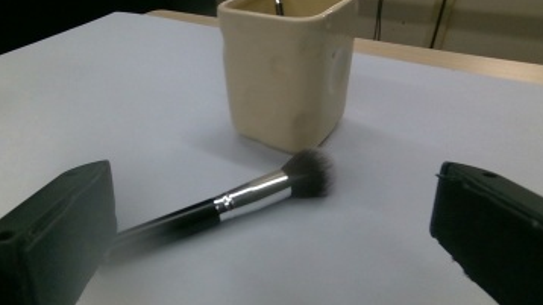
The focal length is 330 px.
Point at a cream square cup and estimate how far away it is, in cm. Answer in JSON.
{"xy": [285, 52], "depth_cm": 20.7}
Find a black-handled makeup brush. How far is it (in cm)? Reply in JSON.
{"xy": [302, 181], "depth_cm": 21.8}
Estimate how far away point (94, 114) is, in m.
0.342
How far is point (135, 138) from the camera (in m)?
0.300
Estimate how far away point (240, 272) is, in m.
0.189
